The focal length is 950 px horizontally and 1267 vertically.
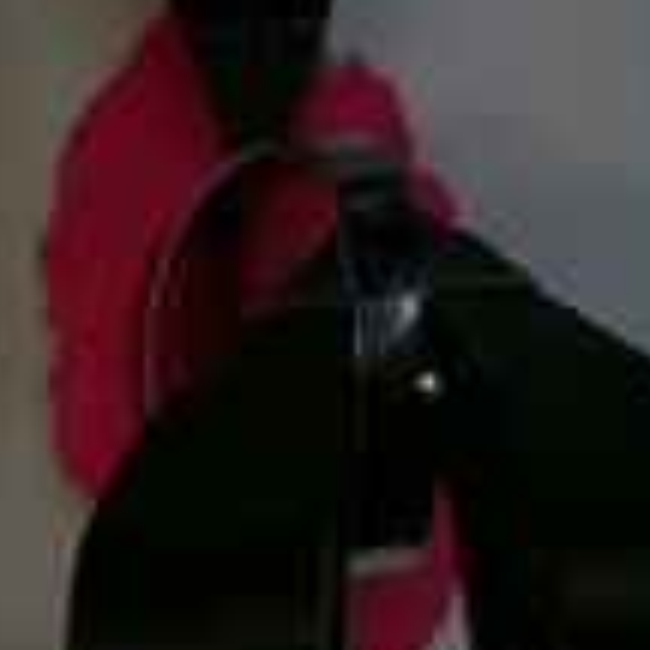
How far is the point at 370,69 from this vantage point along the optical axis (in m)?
0.20

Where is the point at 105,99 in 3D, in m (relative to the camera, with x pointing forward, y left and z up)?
(0.196, 0.046, 0.036)

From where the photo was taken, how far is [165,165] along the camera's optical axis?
0.648 feet

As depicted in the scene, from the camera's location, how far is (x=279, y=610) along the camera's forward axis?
7.4cm

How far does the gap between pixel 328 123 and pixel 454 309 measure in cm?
9.9

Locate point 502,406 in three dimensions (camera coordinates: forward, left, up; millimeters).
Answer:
(92, -17, -6)

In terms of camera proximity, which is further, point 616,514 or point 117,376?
point 117,376

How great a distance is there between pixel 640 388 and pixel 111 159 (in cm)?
13.3

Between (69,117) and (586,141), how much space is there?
0.376 ft

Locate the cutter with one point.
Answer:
(267, 273)

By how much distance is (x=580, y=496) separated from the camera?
0.256 feet

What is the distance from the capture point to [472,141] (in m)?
0.21

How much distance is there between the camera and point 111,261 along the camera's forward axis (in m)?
0.20

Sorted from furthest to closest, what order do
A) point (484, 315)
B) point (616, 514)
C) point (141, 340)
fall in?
point (141, 340), point (484, 315), point (616, 514)

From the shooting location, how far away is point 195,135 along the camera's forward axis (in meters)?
0.20

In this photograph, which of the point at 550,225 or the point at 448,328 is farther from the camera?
the point at 550,225

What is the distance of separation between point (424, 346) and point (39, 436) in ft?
0.38

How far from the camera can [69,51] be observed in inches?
7.70
